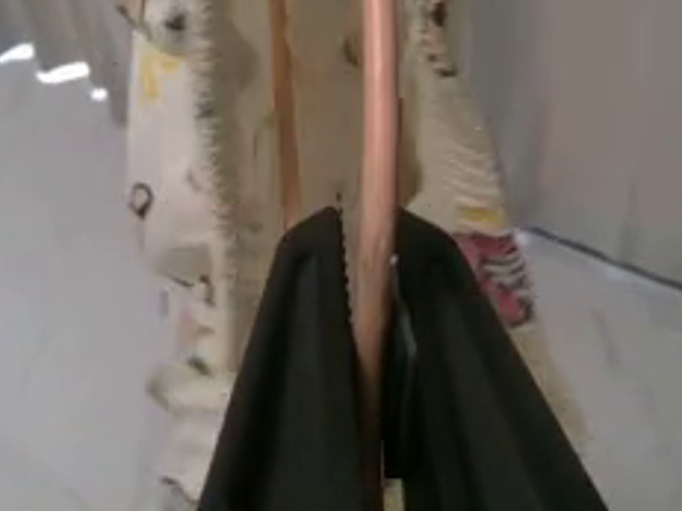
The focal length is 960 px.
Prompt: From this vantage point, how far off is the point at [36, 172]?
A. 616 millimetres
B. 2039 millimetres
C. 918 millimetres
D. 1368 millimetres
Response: B

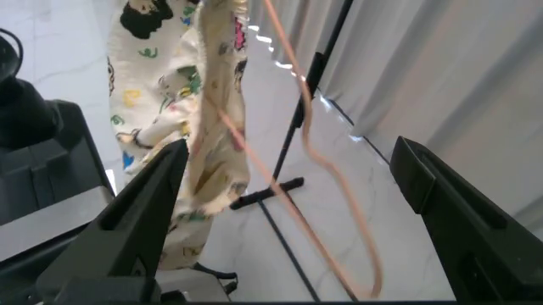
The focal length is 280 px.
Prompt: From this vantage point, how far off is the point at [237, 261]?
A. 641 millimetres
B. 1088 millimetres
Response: B

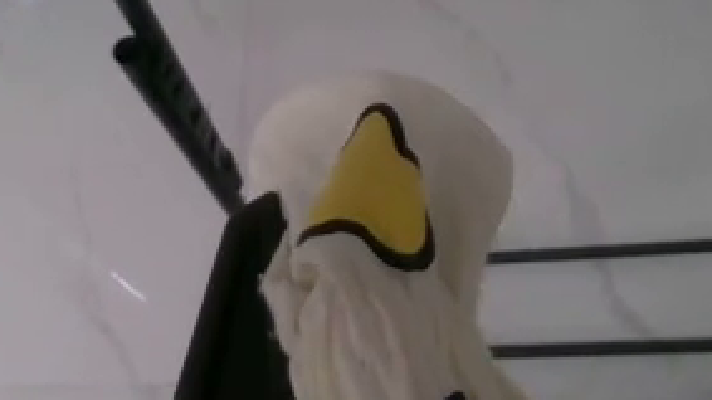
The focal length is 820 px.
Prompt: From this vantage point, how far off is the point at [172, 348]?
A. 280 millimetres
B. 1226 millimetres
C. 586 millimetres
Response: B

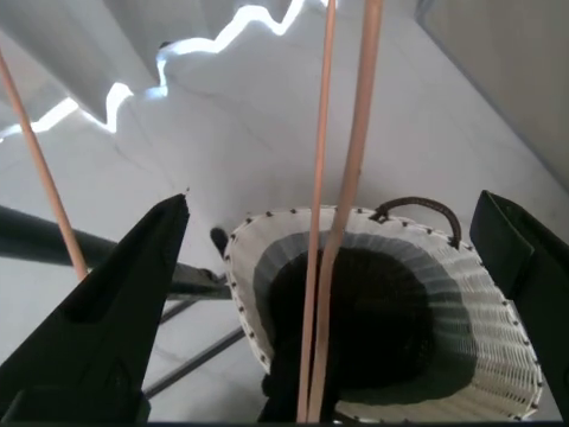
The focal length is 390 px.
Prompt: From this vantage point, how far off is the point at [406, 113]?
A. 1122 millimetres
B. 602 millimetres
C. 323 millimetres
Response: A

